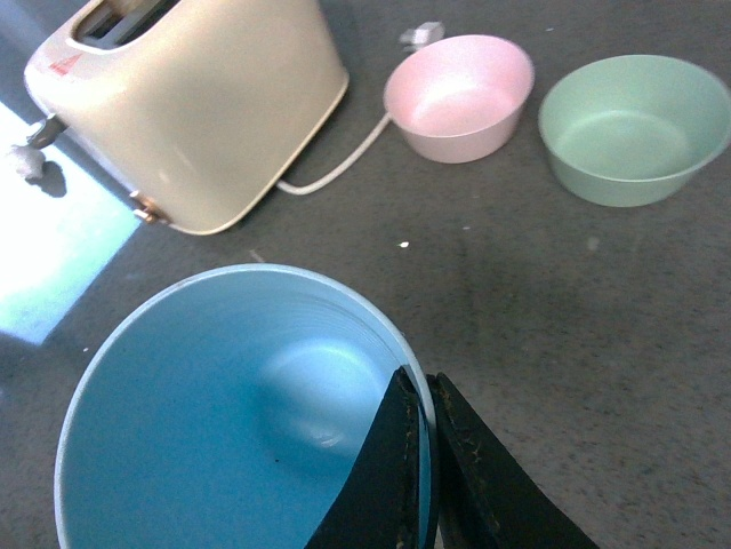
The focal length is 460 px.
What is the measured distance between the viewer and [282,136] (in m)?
0.396

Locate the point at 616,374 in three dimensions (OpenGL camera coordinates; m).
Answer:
(0.154, -0.058, -0.278)

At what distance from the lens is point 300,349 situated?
0.487 feet

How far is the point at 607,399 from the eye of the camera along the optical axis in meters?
0.273

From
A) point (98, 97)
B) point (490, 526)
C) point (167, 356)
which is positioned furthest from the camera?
point (98, 97)

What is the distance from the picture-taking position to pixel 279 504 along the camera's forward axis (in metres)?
0.139

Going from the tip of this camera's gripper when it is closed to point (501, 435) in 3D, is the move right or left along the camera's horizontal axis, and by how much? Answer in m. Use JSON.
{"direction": "right", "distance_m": 0.076}

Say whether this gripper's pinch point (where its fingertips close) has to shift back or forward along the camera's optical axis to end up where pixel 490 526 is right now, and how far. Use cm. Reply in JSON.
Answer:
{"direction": "back", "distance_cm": 4.2}

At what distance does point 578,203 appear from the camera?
1.108 feet

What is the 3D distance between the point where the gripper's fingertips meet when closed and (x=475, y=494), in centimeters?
3.8

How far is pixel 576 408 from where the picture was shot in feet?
0.905

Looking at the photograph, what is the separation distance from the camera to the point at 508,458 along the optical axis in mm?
71

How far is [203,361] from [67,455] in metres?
0.040

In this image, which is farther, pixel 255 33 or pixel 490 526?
pixel 255 33

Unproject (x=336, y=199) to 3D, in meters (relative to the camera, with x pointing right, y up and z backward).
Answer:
(-0.026, 0.071, -0.402)

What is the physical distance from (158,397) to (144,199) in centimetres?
29.8

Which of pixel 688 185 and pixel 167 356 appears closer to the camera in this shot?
pixel 167 356

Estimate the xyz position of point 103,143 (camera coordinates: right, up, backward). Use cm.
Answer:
(-18.2, 9.4, -31.2)

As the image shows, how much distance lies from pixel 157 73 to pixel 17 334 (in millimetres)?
312

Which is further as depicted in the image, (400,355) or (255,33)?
(255,33)

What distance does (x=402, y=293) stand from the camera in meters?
0.343

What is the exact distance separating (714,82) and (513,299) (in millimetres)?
194

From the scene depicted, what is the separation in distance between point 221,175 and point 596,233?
28.9cm

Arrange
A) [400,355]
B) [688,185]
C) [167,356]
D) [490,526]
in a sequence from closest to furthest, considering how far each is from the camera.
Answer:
[490,526]
[400,355]
[167,356]
[688,185]

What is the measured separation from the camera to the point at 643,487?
0.816 ft

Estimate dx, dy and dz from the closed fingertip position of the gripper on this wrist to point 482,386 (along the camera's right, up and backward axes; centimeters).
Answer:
(6.8, -4.7, -19.7)

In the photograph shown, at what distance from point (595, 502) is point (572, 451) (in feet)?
0.093
